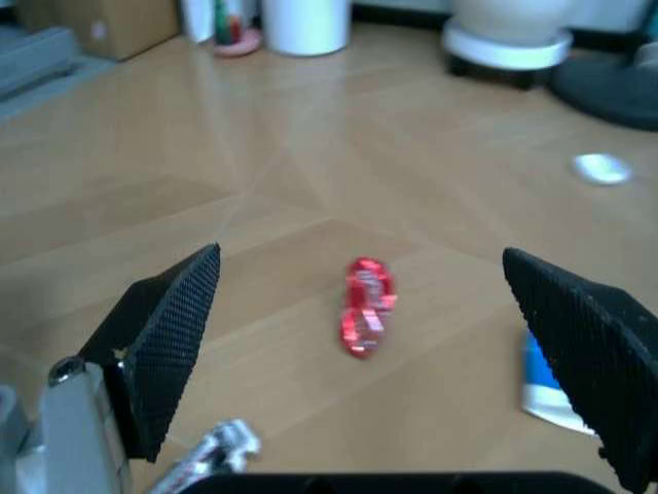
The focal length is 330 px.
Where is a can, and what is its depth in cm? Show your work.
Pixel: (366, 306)
Opposite edges: (344, 305), (391, 310)
Apparent size = √((391 − 344)² + (310 − 305)²) = 47 px
Physical size ≈ 7.0 cm
Depth = focal length × physical size ÷ apparent size = 330 × 7.0 ÷ 47 = 49.1 cm
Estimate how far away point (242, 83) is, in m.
1.090
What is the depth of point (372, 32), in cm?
145.2
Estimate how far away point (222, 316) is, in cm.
51.7
